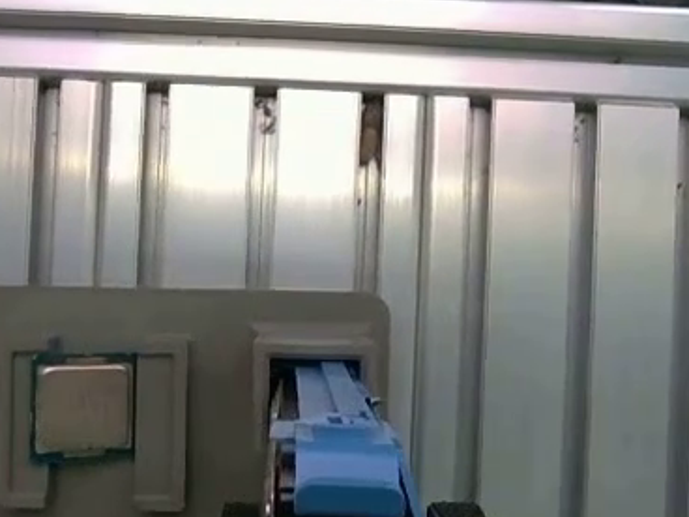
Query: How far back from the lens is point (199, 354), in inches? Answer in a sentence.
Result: Seen from the camera, point (199, 354) lies at a depth of 10.3 in.
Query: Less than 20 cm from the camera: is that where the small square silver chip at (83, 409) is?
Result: no
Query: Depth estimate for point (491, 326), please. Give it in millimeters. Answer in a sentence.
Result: Point (491, 326) lies at roughly 280 mm from the camera.
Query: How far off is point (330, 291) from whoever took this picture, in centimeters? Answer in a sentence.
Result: The camera is separated from point (330, 291) by 27.1 cm.
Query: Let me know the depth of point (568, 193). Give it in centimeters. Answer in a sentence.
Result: From the lens, point (568, 193) is about 28.3 cm away.
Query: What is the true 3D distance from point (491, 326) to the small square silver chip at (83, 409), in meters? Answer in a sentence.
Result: The distance of point (491, 326) from the small square silver chip at (83, 409) is about 0.149 m.
